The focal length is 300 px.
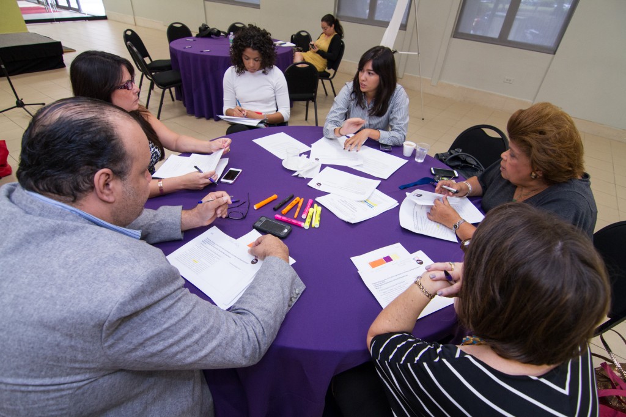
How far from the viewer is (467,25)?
18.5ft

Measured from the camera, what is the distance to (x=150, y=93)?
4.28 m

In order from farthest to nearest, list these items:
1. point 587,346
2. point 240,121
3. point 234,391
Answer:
point 240,121 → point 234,391 → point 587,346

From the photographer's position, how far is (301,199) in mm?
1461

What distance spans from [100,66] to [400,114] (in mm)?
1940

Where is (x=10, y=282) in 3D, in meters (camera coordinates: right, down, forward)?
(-0.59, 0.14, 0.58)

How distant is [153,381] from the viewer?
0.81 metres

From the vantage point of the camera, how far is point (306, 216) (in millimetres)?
1350

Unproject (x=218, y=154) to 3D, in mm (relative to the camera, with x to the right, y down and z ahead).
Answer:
(-537, -304, 1710)

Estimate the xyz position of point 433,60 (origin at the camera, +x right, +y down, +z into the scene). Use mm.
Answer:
(2427, -2967, 6043)

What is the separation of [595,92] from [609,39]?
76 centimetres

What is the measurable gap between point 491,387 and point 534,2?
262 inches

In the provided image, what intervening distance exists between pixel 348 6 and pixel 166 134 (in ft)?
20.9

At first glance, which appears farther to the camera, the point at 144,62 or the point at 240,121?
the point at 144,62

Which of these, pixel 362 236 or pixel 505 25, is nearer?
pixel 362 236

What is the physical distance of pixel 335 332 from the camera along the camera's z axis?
92 cm

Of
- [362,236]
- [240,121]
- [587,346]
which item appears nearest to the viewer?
[587,346]

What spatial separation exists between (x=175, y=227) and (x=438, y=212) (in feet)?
3.79

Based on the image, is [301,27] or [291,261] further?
[301,27]

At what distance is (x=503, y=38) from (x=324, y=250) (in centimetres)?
633

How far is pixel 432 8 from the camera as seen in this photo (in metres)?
5.61

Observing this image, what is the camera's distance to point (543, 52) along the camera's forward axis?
5.12 m

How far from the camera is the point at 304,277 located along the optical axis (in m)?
1.08
